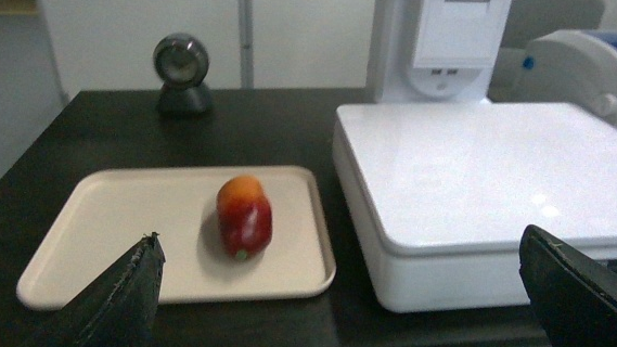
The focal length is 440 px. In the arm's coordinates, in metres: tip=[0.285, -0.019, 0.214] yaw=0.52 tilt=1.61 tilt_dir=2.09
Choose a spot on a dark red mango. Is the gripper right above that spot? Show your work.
Dark red mango: at (245, 215)
Spot straight below the gripper: below the image
Offset right in the image ≈ -0.053 m
Offset up in the image ≈ 0.280 m
Image right, in the arm's axes = (cos(yaw), sin(yaw)) = (cos(0.52), sin(0.52)) = (0.868, 0.497)
Image up, in the arm's axes = (-sin(yaw), cos(yaw)) = (-0.497, 0.868)
Move = offset right × image right + offset up × image up = -0.053 × (0.868, 0.497) + 0.280 × (-0.497, 0.868) = (-0.185, 0.217) m
Goal = tip + move = (0.285, -0.019) + (-0.185, 0.217) = (0.100, 0.198) m
Distance to move = √((-0.185)² + 0.217²) = 0.285 m
Lined up (within 0.02 m)? 0.285 ≥ 0.02, so no
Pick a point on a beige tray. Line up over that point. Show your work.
Beige tray: at (127, 233)
Spot straight below the gripper: below the image
Offset right in the image ≈ -0.190 m
Offset up in the image ≈ 0.313 m
Image right, in the arm's axes = (cos(yaw), sin(yaw)) = (cos(0.52), sin(0.52)) = (0.868, 0.497)
Image up, in the arm's axes = (-sin(yaw), cos(yaw)) = (-0.497, 0.868)
Move = offset right × image right + offset up × image up = -0.190 × (0.868, 0.497) + 0.313 × (-0.497, 0.868) = (-0.320, 0.177) m
Goal = tip + move = (0.285, -0.019) + (-0.320, 0.177) = (-0.035, 0.158) m
Distance to move = √((-0.320)² + 0.177²) = 0.366 m
Lined up before moving (within 0.02 m)? 0.366 ≥ 0.02, so no
